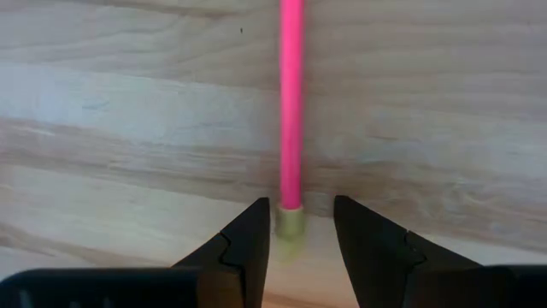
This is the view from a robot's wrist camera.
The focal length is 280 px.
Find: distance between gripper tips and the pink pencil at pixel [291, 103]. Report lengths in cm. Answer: ~4.1 cm
